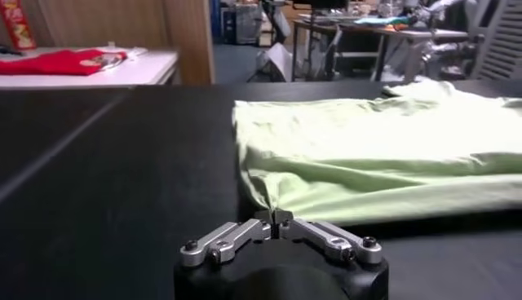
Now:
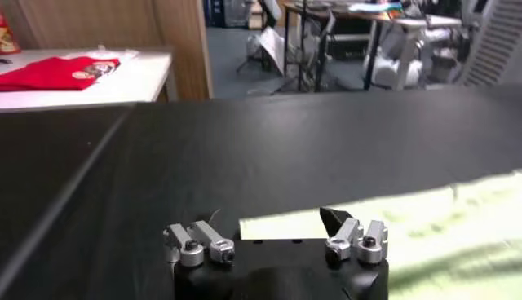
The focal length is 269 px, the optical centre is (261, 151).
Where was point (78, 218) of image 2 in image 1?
[63, 168]
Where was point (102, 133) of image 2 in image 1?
[99, 106]
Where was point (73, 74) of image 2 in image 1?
[81, 62]
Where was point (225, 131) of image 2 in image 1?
[219, 108]
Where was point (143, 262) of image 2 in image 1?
[119, 203]
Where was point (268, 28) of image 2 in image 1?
[277, 44]
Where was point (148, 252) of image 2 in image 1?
[126, 196]
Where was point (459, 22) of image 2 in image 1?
[465, 34]
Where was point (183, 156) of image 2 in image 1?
[174, 125]
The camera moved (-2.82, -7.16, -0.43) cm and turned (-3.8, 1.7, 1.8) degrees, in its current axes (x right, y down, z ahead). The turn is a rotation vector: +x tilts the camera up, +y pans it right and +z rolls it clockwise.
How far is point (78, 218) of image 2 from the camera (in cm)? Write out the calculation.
In image 1: (63, 168)
Lens distortion: small
With the camera's turn undone = (63, 168) rotated by (3.8, -1.7, -1.8) degrees = (51, 157)
Parallax in y = 157 - 218 = -61 px
Pixels from centre = 157 - 151 = 6 px
Depth = (focal length * move down - pixels from centre * move ahead) / parallax = (269 * (-7.16) - 6 * (-0.43)) / (-61) = (-1926.04 - (-2.58)) / (-61) = -1923.46 / (-61) = 31.5 cm
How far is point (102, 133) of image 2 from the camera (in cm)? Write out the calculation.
In image 1: (99, 106)
Lens distortion: small
With the camera's turn undone = (99, 106) rotated by (3.8, -1.7, -1.8) degrees = (84, 92)
Parallax in y = 92 - 133 = -41 px
Pixels from centre = 92 - 151 = -59 px
Depth = (focal length * move down - pixels from centre * move ahead) / parallax = (269 * (-7.16) - (-59) * (-0.43)) / (-41) = (-1926.04 - 25.37) / (-41) = -1951.41 / (-41) = 47.6 cm
